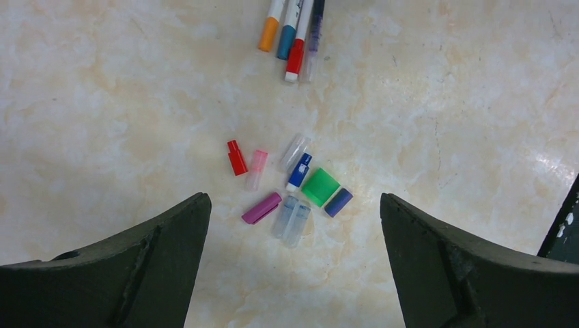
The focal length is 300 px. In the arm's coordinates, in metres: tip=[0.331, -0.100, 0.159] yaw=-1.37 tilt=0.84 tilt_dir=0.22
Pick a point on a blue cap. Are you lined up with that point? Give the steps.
Blue cap: at (343, 197)
Where the gripper would land if it went straight down: (298, 180)
Offset right in the image ≈ 0.044 m
Offset up in the image ≈ -0.017 m
Image right, in the arm's axes = (cos(yaw), sin(yaw)) = (cos(-1.37), sin(-1.37)) = (0.199, -0.980)
Image up, in the arm's axes = (-sin(yaw), cos(yaw)) = (0.980, 0.199)
Move = offset right · image right + offset up · image up = 0.044 · (0.199, -0.980) + (-0.017) · (0.980, 0.199) = (-0.008, -0.047) m
Target = tip + move = (0.331, -0.100) + (-0.008, -0.047) = (0.323, -0.147) m
Length of the move = √((-0.008)² + (-0.047)²) = 0.048 m
Lined up (within 0.02 m)? 0.048 ≥ 0.02, so no
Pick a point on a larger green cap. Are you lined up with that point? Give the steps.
Larger green cap: at (320, 187)
Where the gripper would land if it went straight down: (298, 180)
Offset right in the image ≈ 0.021 m
Offset up in the image ≈ -0.006 m
Image right, in the arm's axes = (cos(yaw), sin(yaw)) = (cos(-1.37), sin(-1.37)) = (0.199, -0.980)
Image up, in the arm's axes = (-sin(yaw), cos(yaw)) = (0.980, 0.199)
Move = offset right · image right + offset up · image up = 0.021 · (0.199, -0.980) + (-0.006) · (0.980, 0.199) = (-0.002, -0.022) m
Target = tip + move = (0.331, -0.100) + (-0.002, -0.022) = (0.329, -0.122) m
Length of the move = √((-0.002)² + (-0.022)²) = 0.022 m
Lined up (within 0.02 m)? 0.022 ≥ 0.02, so no
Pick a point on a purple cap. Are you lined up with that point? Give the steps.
Purple cap: at (266, 206)
Where the gripper would land if it went straight down: (298, 180)
Offset right in the image ≈ -0.031 m
Offset up in the image ≈ -0.025 m
Image right, in the arm's axes = (cos(yaw), sin(yaw)) = (cos(-1.37), sin(-1.37)) = (0.199, -0.980)
Image up, in the arm's axes = (-sin(yaw), cos(yaw)) = (0.980, 0.199)
Move = offset right · image right + offset up · image up = -0.031 · (0.199, -0.980) + (-0.025) · (0.980, 0.199) = (-0.031, 0.025) m
Target = tip + move = (0.331, -0.100) + (-0.031, 0.025) = (0.300, -0.075) m
Length of the move = √((-0.031)² + 0.025²) = 0.040 m
Lined up (within 0.02 m)? 0.040 ≥ 0.02, so no
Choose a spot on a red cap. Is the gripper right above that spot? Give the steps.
Red cap: at (235, 156)
Where the gripper would land if it went straight down: (298, 180)
Offset right in the image ≈ -0.060 m
Offset up in the image ≈ 0.023 m
Image right, in the arm's axes = (cos(yaw), sin(yaw)) = (cos(-1.37), sin(-1.37)) = (0.199, -0.980)
Image up, in the arm's axes = (-sin(yaw), cos(yaw)) = (0.980, 0.199)
Move = offset right · image right + offset up · image up = -0.060 · (0.199, -0.980) + 0.023 · (0.980, 0.199) = (0.011, 0.063) m
Target = tip + move = (0.331, -0.100) + (0.011, 0.063) = (0.342, -0.037) m
Length of the move = √(0.011² + 0.063²) = 0.064 m
Lined up (within 0.02 m)? 0.064 ≥ 0.02, so no
